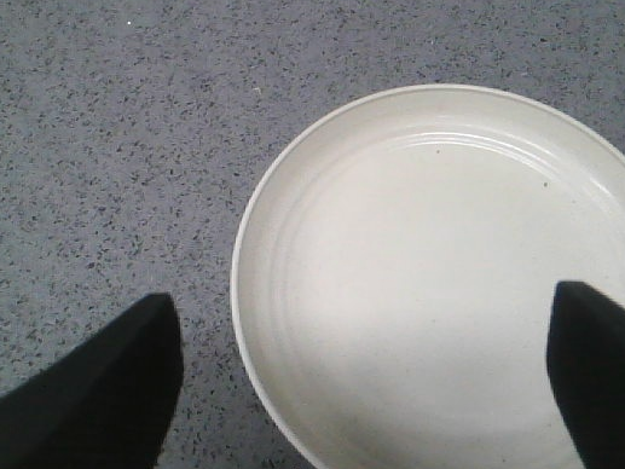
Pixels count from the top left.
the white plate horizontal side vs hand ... Right
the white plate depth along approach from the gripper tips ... 6.2 inches
